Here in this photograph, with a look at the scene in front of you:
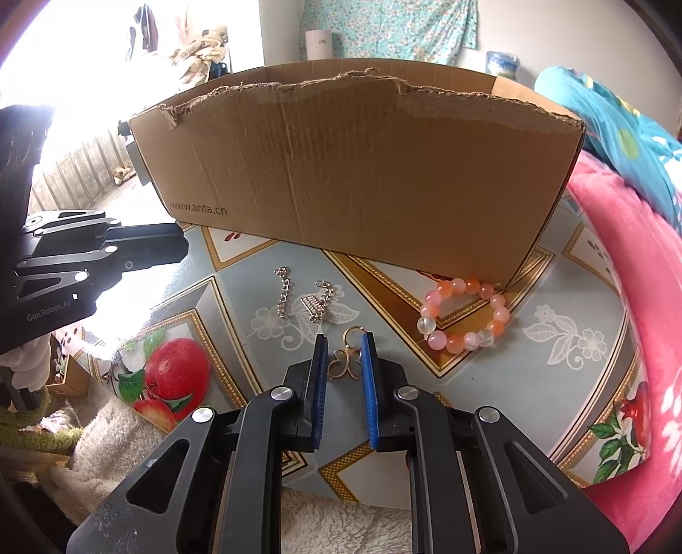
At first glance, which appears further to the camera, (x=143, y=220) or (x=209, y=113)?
(x=143, y=220)

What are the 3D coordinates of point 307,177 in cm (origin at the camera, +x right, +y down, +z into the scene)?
(-2.3, -5.6, 13.3)

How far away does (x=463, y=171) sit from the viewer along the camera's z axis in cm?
10.2

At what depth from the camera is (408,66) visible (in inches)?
8.68

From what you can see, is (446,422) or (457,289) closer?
(446,422)

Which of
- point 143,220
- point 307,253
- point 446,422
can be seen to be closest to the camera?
point 446,422

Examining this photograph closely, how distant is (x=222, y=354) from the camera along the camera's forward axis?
129 mm

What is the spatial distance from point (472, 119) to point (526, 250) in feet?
0.256

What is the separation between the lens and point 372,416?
0.245 feet

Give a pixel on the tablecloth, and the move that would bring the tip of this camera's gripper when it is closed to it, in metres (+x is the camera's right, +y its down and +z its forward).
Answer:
(567, 353), offset (0.124, 0.006, -0.023)

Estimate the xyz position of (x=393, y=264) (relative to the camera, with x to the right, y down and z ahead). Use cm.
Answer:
(2.9, -1.0, 16.5)

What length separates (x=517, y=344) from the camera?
0.403 ft

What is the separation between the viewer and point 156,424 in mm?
102

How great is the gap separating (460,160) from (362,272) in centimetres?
9.1

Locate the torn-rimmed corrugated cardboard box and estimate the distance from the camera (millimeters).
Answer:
[362, 170], 120 millimeters

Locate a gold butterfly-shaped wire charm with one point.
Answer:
(345, 360)

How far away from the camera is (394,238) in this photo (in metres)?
0.149

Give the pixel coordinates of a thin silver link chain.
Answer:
[300,298]

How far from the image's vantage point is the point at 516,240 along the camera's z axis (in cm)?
11.8

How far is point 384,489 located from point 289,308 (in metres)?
0.109

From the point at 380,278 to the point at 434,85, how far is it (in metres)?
0.245
